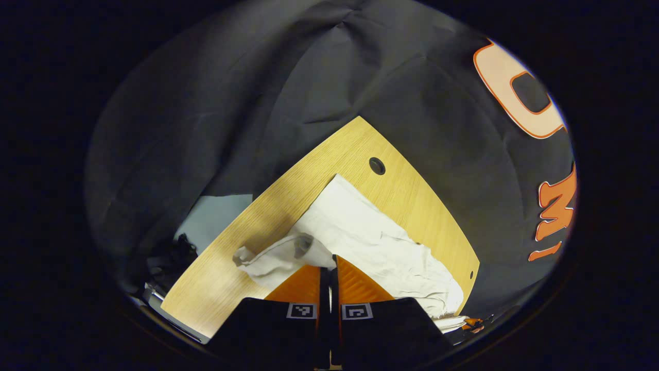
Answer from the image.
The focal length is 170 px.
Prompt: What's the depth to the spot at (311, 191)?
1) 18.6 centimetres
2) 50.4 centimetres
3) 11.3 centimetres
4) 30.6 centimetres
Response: 4

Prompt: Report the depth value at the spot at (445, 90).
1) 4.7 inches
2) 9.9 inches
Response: 2

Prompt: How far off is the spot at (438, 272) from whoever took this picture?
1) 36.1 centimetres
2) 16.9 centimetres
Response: 1

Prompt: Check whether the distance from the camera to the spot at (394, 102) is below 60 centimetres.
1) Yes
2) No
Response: 1

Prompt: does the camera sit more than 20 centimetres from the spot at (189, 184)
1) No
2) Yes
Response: 2

